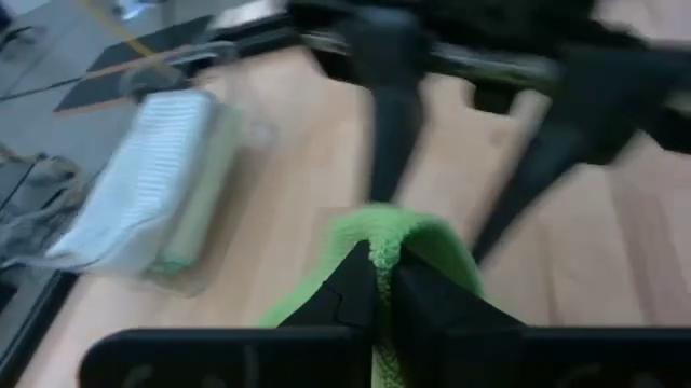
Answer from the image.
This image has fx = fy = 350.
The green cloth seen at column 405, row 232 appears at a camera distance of 0.09 metres.
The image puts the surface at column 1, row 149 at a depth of 2.54 metres.
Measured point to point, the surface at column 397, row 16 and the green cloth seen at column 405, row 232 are 0.08 metres apart.
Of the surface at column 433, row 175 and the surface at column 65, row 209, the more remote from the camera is the surface at column 65, row 209.
